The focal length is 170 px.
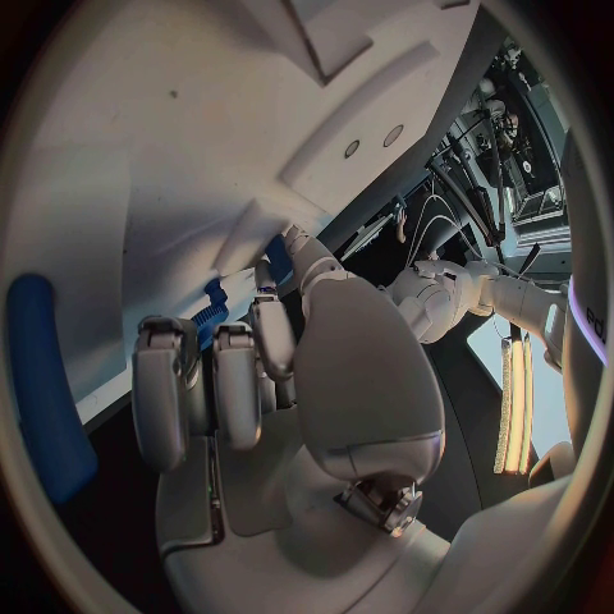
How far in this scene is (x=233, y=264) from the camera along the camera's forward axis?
111 millimetres

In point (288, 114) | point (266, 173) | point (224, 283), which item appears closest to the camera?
point (288, 114)

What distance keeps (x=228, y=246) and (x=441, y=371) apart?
2.38 m

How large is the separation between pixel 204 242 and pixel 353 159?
108mm

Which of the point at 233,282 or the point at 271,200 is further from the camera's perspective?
the point at 233,282

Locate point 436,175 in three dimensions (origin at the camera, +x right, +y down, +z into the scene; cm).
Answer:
(44.8, -34.9, 40.6)

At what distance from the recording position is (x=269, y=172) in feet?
0.25

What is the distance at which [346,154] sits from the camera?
9.1cm

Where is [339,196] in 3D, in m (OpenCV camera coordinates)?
(0.035, -0.084, 0.149)

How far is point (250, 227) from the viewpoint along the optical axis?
9.3 centimetres

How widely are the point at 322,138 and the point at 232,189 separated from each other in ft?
0.17

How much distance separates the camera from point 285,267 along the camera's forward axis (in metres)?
0.12

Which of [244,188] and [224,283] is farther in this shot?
[224,283]

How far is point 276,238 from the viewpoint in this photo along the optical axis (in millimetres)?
126

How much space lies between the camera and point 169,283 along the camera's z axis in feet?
0.27

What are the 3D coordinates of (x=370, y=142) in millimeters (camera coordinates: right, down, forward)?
(47, -92, 94)

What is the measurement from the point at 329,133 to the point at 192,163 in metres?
0.07

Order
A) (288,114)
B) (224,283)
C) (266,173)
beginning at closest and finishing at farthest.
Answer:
(288,114), (266,173), (224,283)

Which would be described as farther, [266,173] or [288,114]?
[266,173]

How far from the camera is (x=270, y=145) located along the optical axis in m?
0.06

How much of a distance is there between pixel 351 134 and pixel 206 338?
0.594 ft

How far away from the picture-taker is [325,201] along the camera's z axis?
0.14 metres

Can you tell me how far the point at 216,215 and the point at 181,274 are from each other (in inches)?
1.47
